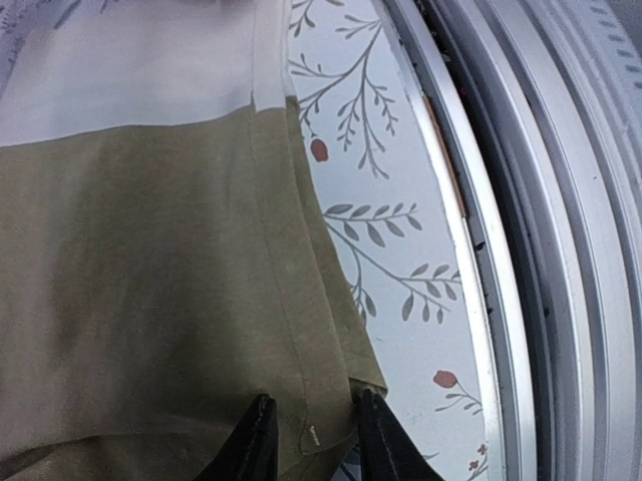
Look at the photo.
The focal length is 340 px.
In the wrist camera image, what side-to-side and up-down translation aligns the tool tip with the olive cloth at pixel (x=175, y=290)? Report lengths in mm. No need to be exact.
Left 44 mm, then up 30 mm.
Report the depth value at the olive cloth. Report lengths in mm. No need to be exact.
98 mm.
